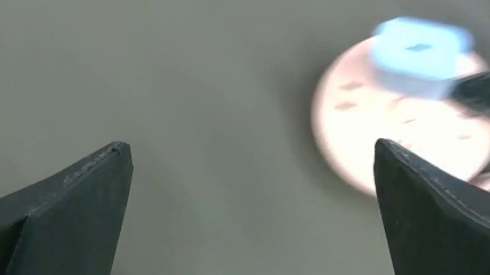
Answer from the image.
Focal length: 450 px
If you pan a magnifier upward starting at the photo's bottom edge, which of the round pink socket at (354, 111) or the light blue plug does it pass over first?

The round pink socket

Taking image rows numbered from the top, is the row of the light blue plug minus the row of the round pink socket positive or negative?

Negative

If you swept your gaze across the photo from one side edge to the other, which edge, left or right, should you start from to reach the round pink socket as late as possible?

Left

